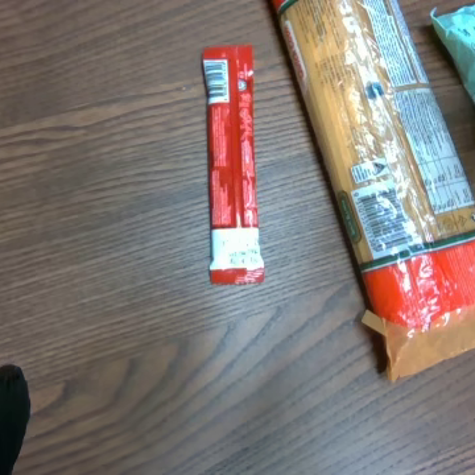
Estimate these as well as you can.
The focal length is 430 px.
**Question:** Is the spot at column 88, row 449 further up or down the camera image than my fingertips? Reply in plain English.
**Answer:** In the camera image, the spot at column 88, row 449 appears further down.

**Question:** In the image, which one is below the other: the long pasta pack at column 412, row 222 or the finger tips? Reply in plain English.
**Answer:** In the image, the finger tips are below the long pasta pack at column 412, row 222.

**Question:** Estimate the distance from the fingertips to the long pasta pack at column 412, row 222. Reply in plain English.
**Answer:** Right now, the long pasta pack at column 412, row 222 is 195 mm from the gripper tips.

